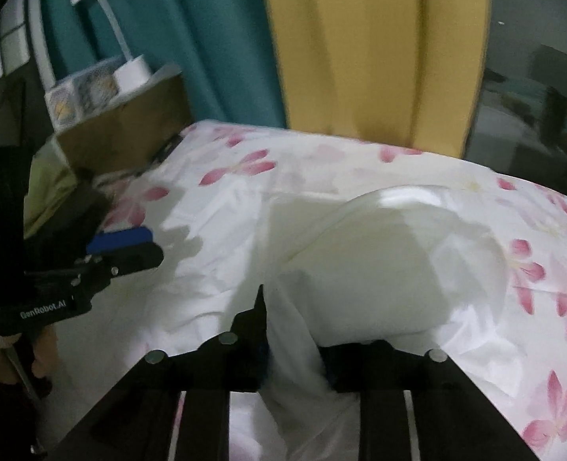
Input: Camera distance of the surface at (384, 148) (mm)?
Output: 329 mm
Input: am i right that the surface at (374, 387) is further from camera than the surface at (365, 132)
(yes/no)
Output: no
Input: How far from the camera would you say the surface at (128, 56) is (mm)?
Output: 353 mm
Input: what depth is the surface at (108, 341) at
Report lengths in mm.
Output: 167 mm
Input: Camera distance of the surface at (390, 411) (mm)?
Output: 47 mm
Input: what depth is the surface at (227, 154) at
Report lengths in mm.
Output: 355 mm
